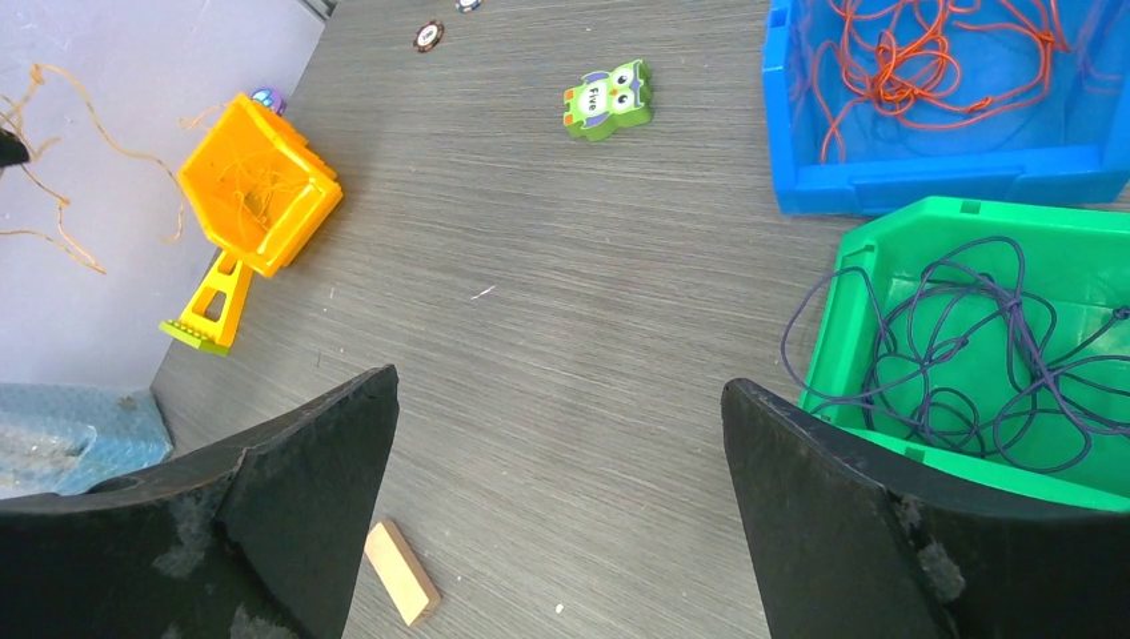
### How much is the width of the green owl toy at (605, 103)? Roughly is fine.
about 7 cm

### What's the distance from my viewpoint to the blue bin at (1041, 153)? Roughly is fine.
about 27 cm

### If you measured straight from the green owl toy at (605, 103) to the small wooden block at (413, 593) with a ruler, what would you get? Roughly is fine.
about 39 cm

